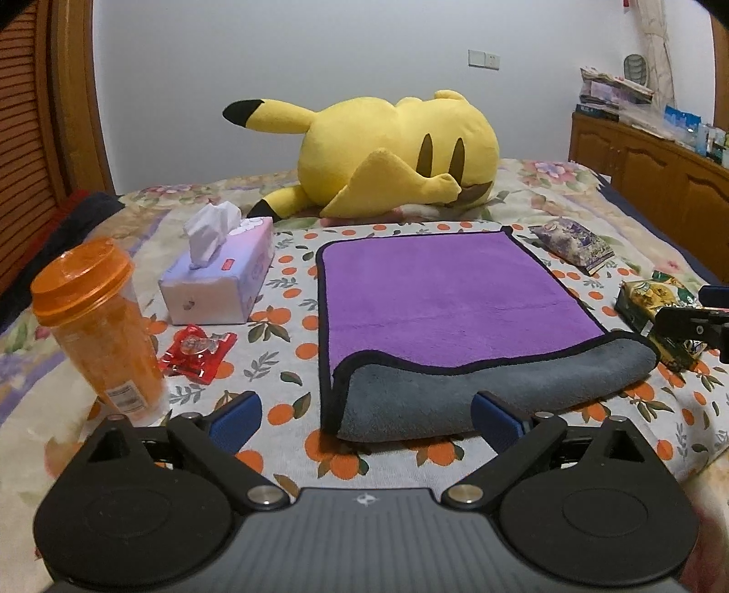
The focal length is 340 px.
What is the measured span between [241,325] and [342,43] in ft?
5.010

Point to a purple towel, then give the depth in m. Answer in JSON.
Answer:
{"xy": [450, 297], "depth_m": 0.354}

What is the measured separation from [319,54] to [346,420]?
1630 mm

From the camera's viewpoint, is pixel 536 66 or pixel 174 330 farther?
pixel 536 66

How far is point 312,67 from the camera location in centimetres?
124.3

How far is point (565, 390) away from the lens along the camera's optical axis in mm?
228

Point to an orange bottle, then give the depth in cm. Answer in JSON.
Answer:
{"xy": [98, 324], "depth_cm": 16.2}

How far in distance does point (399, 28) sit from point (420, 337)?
5.287 ft

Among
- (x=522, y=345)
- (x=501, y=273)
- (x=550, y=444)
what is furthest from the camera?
(x=501, y=273)

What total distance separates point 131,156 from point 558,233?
1910 millimetres

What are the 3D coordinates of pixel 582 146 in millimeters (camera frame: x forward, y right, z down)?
(1448, 1202, -950)

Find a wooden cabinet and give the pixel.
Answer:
(651, 182)

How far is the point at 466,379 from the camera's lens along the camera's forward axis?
0.786 feet

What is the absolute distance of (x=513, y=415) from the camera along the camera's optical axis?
10.7cm

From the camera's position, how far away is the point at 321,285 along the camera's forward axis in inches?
14.74

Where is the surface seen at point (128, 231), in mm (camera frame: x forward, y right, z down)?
(540, -479, -170)

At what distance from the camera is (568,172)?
34.25 inches

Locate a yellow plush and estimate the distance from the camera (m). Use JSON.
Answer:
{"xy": [387, 154], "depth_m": 0.465}

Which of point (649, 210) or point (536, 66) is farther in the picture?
point (536, 66)

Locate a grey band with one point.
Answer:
[418,403]

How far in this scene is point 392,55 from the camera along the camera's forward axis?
4.083 feet

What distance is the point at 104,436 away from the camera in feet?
0.231
